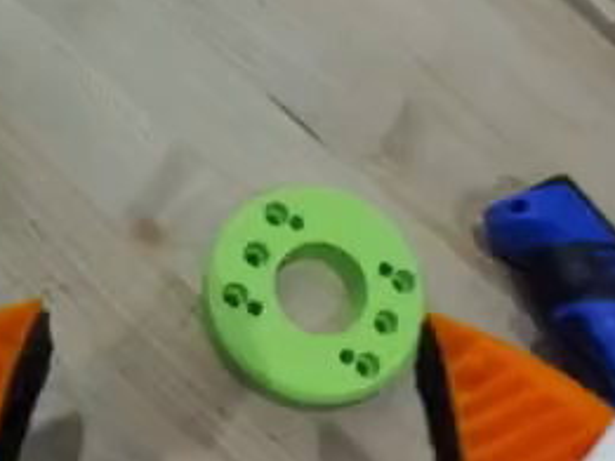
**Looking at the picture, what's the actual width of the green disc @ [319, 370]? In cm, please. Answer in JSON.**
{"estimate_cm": 8.7}

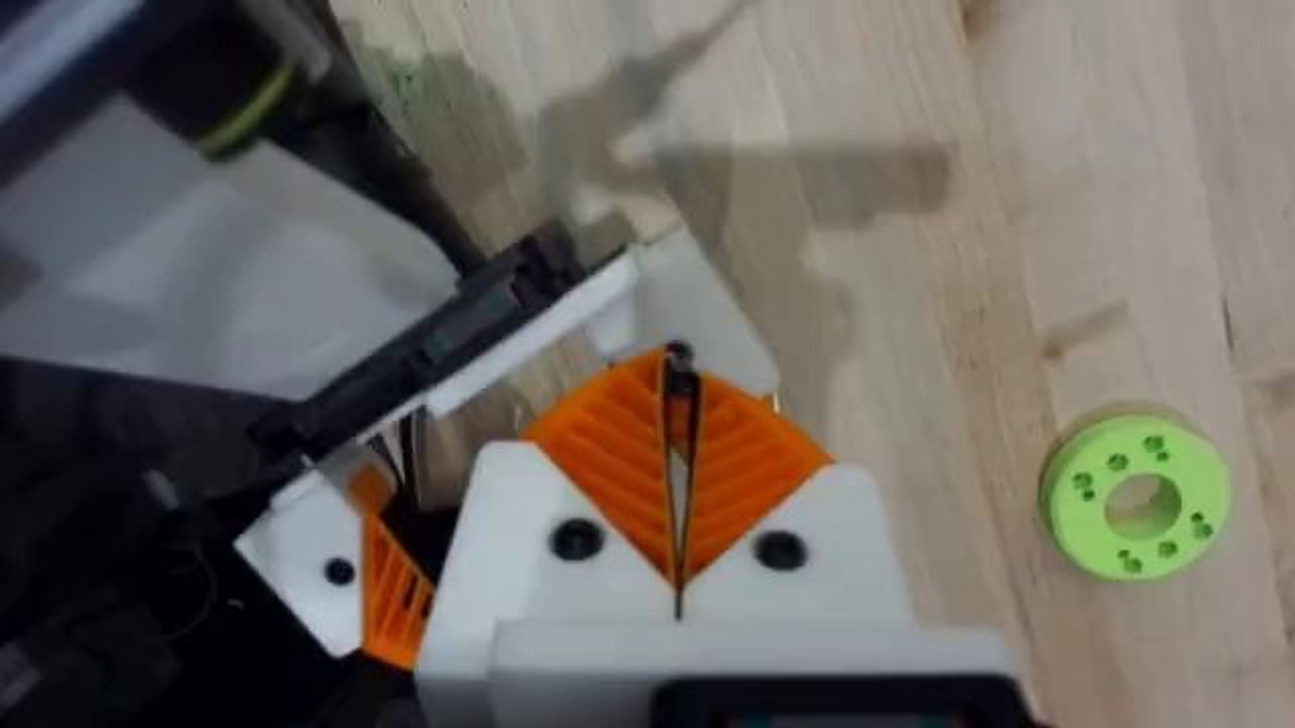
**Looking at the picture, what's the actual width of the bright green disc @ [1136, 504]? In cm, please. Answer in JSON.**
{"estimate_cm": 9.0}

